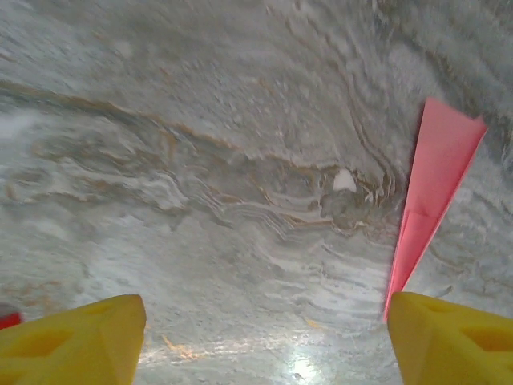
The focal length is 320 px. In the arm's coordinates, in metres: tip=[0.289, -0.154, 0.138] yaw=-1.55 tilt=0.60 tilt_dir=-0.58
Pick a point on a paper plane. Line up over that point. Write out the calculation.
Paper plane: pixel (437, 188)
Spot straight below the gripper: (197, 252)
Offset right in the picture ≈ 0.214 m
Offset up in the picture ≈ 0.046 m
Picture right, in the arm's axes = (cos(yaw), sin(yaw)) = (cos(-1.55), sin(-1.55)) = (0.021, -1.000)
Picture up, in the arm's axes = (-sin(yaw), cos(yaw)) = (1.000, 0.021)
Move = offset right · picture right + offset up · picture up = 0.214 · (0.021, -1.000) + 0.046 · (1.000, 0.021) = (0.050, -0.213) m
Goal = tip + move = (0.289, -0.154) + (0.050, -0.213) = (0.339, -0.367) m
Length of the move = √(0.050² + (-0.213)²) = 0.219 m
Lined up already (within 0.02 m)? 0.219 ≥ 0.02, so no
